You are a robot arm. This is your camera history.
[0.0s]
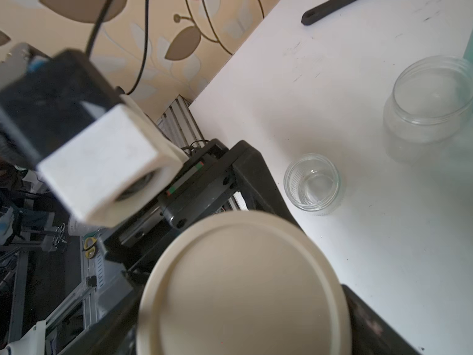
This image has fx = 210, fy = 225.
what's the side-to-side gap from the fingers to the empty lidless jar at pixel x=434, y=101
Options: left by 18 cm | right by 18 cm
right by 18 cm
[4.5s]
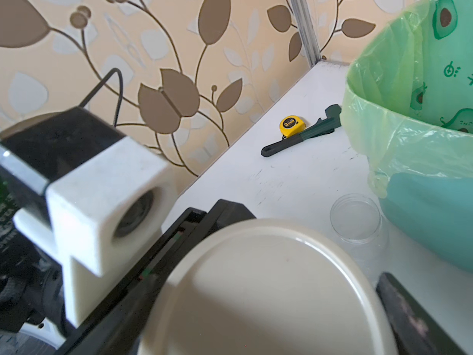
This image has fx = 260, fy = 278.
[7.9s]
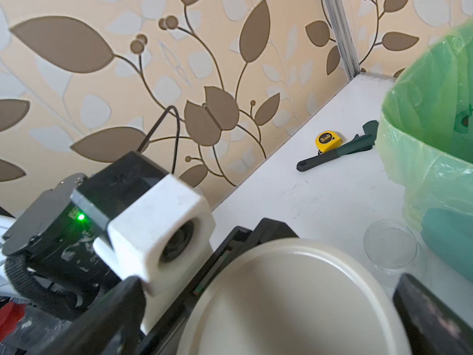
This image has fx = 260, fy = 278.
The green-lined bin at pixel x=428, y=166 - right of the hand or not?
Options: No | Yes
Yes
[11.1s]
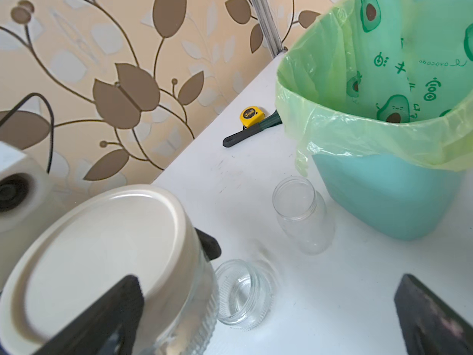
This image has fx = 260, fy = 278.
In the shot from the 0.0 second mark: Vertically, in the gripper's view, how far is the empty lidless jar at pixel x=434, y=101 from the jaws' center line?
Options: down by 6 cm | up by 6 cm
up by 6 cm
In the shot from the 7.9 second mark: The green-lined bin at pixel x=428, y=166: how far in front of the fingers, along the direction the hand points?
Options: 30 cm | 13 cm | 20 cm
13 cm
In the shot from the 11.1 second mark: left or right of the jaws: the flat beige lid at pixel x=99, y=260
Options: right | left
left
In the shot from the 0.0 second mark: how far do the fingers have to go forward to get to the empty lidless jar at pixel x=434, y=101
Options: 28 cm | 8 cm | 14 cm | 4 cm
14 cm
